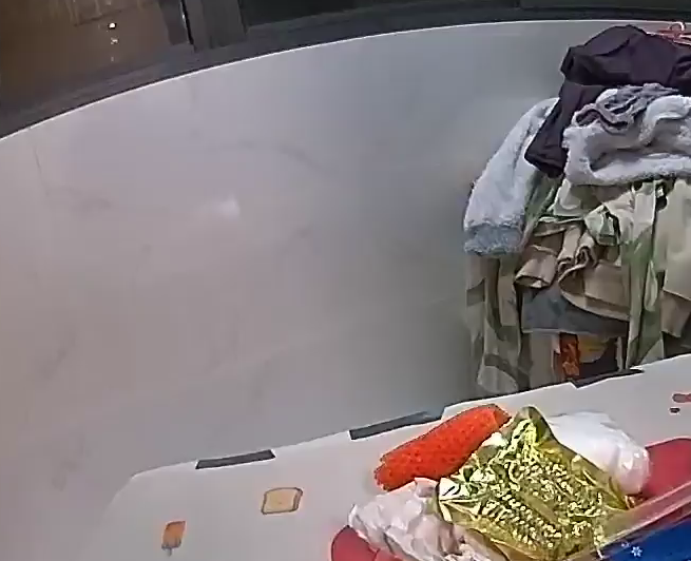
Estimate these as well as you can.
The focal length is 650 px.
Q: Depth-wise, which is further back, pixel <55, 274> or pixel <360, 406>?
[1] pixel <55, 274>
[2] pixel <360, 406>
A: 2
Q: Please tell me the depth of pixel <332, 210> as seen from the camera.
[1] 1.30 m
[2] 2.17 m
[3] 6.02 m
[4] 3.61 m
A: 1
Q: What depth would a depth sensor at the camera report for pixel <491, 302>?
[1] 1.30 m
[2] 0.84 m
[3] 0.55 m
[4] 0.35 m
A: 1
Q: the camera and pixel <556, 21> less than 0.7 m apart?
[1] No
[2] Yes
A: 1
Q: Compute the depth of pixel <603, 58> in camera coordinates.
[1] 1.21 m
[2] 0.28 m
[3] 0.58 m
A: 1
